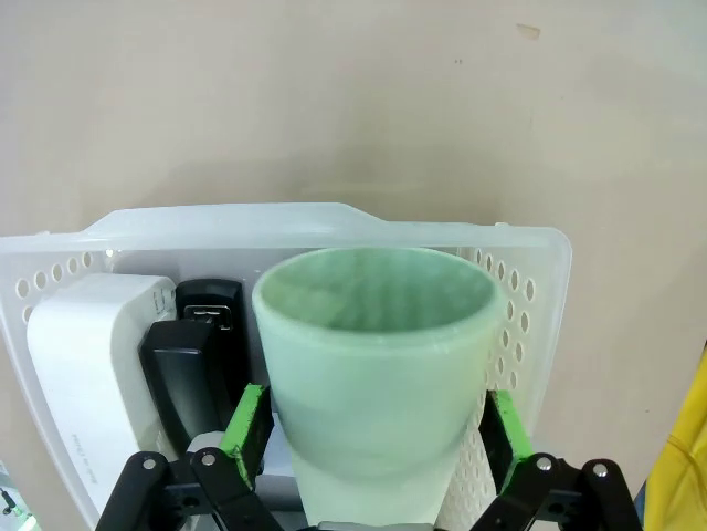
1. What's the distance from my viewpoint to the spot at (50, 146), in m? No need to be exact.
0.17 m
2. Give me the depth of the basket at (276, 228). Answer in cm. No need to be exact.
11 cm
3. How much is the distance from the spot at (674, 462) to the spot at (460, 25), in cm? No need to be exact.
37 cm
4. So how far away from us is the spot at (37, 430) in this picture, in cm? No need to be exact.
22 cm
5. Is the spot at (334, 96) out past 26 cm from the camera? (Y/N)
N
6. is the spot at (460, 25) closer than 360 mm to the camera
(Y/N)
Y
